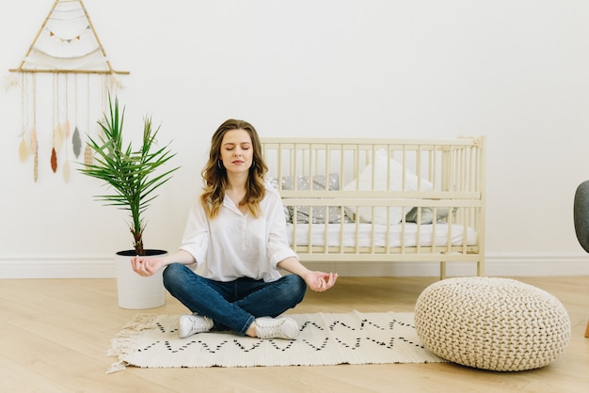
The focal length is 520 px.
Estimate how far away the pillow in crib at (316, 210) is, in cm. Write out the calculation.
Endpoints: (281, 186), (339, 186)
Physical size ≈ 30.2 cm
Size in pixels = 339 − 281 = 58 px
Depth = focal length × physical size / size in pixels = 520 × 30.2 / 58 = 270.8 cm
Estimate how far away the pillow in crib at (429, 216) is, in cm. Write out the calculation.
Endpoints: (405, 215), (454, 215)
Physical size ≈ 24.2 cm
Size in pixels = 454 − 405 = 49 px
Depth = focal length × physical size / size in pixels = 520 × 24.2 / 49 = 256.8 cm
